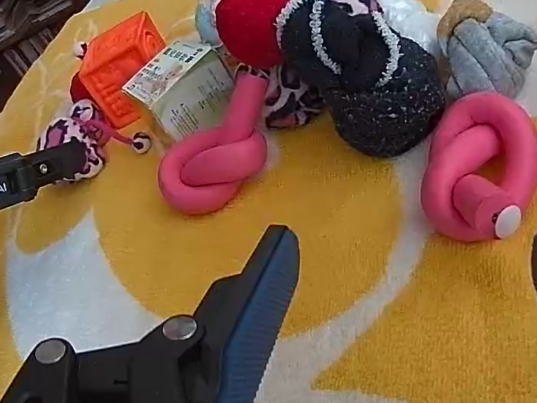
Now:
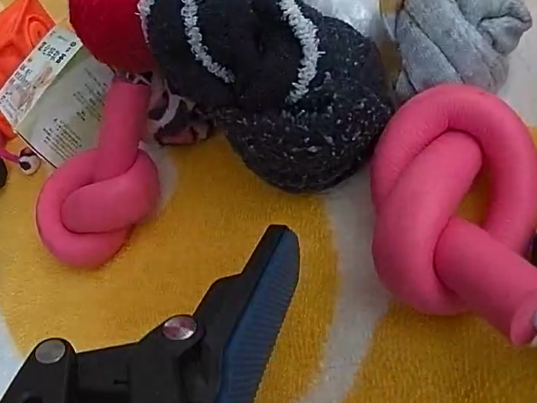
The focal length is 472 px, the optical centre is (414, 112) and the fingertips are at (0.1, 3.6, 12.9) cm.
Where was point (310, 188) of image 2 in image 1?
[386, 151]
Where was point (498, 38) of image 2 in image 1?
[516, 54]
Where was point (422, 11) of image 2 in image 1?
[466, 35]
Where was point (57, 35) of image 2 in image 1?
[181, 44]
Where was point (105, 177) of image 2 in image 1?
[229, 141]
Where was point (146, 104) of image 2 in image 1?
[264, 93]
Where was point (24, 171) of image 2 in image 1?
[136, 149]
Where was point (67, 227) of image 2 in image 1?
[187, 182]
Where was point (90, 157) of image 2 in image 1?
[214, 130]
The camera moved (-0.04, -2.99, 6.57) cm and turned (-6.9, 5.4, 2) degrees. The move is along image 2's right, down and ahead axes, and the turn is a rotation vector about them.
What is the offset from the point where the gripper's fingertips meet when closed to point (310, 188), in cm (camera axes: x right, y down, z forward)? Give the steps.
Match in image 1: (386, 151)
Lens distortion: small
Without the rotation = (386, 151) rotated by (6.9, -5.4, -2) degrees = (341, 96)
Shift in y = 96 - 188 = -92 px
Pixels from centre = 96 - 112 = -16 px
Depth = (focal length × move down - pixels from centre × move ahead) / shift = (472 × (-2.99) - (-16) × 6.57) / (-92) = (-1411.28 - (-105.12)) / (-92) = -1306.16 / (-92) = 14.2 cm
Right of the camera = (x - centre x) × depth / focal length = (310 - 414) × 14.2 / 472 = -3.1 cm
Down from the camera = (y - centre y) × depth / focal length = (188 - 112) × 14.2 / 472 = 2.3 cm
From the fingertips = (right, down, depth) - fingertips = (-3.1, 2.3, 14.2) - (0.1, 3.6, 12.9) = (-3.2, -1.3, 1.3) cm
If I closed now, would that point be between the fingertips? maybe
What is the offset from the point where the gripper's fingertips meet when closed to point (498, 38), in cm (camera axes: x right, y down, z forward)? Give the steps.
Match in image 1: (516, 54)
Lens distortion: small
Without the rotation = (516, 54) rotated by (6.9, -5.4, -2) degrees = (469, -6)
Shift in y = -6 - 38 = -44 px
Pixels from centre = -6 - 112 = -118 px
Depth = (focal length × move down - pixels from centre × move ahead) / shift = (472 × (-2.99) - (-118) × 6.57) / (-44) = (-1411.28 - (-775.26)) / (-44) = -636.02 / (-44) = 14.5 cm
Right of the camera = (x - centre x) × depth / focal length = (498 - 414) × 14.5 / 472 = 2.6 cm
Down from the camera = (y - centre y) × depth / focal length = (38 - 112) × 14.5 / 472 = -2.3 cm
From the fingertips = (right, down, depth) - fingertips = (2.6, -2.3, 14.5) - (0.1, 3.6, 12.9) = (2.5, -5.9, 1.6) cm
If I closed now, would that point be between the fingertips? no
